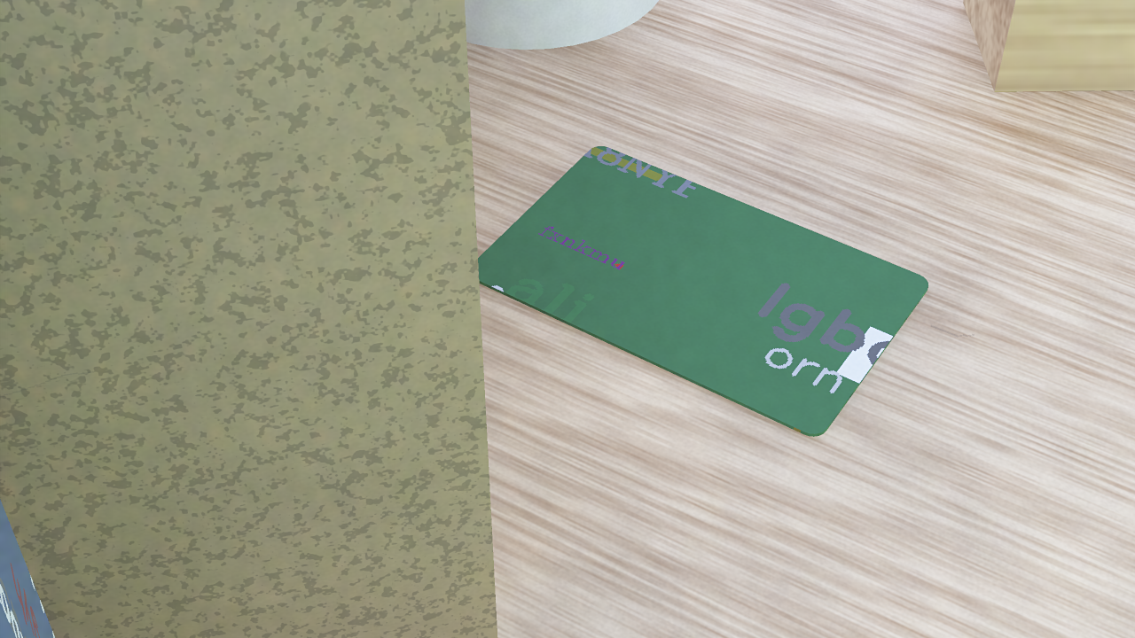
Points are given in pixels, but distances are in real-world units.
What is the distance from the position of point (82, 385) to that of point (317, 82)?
0.187 ft

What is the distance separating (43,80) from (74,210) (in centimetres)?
1.9

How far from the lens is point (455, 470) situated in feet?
0.794

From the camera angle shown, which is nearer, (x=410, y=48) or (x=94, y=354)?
(x=410, y=48)

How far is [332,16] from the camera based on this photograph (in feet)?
0.596

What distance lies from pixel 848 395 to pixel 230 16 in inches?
6.91

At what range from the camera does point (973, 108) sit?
387 millimetres

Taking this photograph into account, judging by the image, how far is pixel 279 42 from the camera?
18.3cm

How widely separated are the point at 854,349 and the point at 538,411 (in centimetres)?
6.7

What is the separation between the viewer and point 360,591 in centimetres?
25.8

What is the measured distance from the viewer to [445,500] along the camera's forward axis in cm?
24.6

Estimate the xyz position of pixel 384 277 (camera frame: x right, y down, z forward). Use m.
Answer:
(-0.024, -0.005, 0.211)

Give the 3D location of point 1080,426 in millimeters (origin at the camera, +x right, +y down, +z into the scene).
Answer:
(101, 21, 314)

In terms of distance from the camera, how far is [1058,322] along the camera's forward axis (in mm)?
335

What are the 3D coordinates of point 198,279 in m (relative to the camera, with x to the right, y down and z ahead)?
(-0.047, -0.005, 0.205)

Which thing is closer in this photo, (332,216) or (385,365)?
(332,216)

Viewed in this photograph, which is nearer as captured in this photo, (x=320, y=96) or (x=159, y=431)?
(x=320, y=96)

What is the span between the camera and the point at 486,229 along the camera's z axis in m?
0.355

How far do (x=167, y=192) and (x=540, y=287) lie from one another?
15.3 centimetres

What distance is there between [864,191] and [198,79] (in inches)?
8.36

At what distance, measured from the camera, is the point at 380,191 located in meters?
0.201
